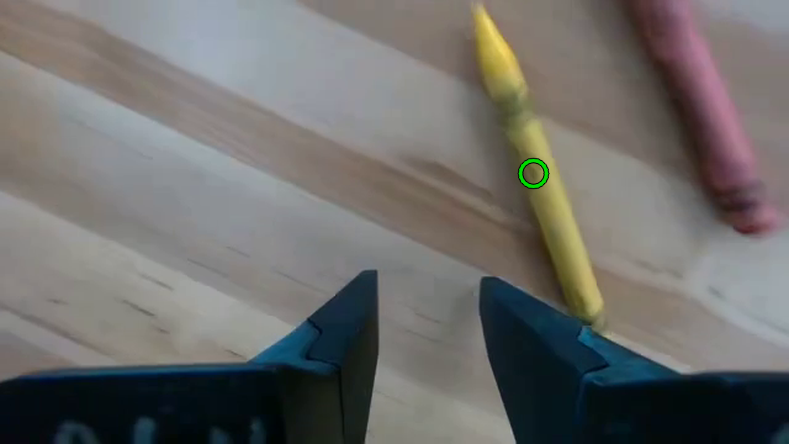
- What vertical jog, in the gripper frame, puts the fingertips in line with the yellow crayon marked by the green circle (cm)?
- up by 3.2 cm
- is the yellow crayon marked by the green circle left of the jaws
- nope
